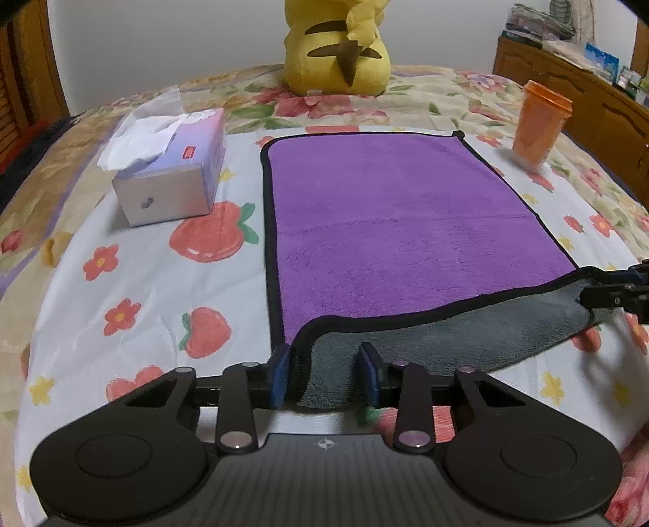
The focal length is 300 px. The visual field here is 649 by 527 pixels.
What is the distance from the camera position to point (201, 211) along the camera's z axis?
0.828 feet

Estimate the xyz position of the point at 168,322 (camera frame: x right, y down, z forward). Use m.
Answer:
(-0.108, 0.028, 0.182)

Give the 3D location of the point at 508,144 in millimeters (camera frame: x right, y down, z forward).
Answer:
(317, -240, 423)

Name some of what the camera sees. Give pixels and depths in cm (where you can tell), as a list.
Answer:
- yellow plush toy (337, 45): 44.8 cm
- wooden cabinet (576, 89)
- tissue box (170, 178): 22.0 cm
- purple towel (398, 227): 24.7 cm

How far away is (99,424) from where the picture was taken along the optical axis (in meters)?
0.05

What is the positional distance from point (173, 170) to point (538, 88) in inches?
17.86

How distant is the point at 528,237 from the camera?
0.25 metres

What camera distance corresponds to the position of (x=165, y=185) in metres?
0.22

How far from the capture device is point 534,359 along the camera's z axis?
0.17 meters

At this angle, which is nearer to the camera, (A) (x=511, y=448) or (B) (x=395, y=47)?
(A) (x=511, y=448)

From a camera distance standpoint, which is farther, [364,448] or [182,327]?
[182,327]

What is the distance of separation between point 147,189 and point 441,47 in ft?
5.95

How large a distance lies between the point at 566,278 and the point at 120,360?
0.35 metres

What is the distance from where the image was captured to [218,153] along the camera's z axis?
28.8 centimetres

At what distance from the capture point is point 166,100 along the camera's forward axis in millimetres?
255

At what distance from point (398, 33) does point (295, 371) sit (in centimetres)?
176.2

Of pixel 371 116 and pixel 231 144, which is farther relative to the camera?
pixel 371 116

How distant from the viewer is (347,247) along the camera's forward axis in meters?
0.23
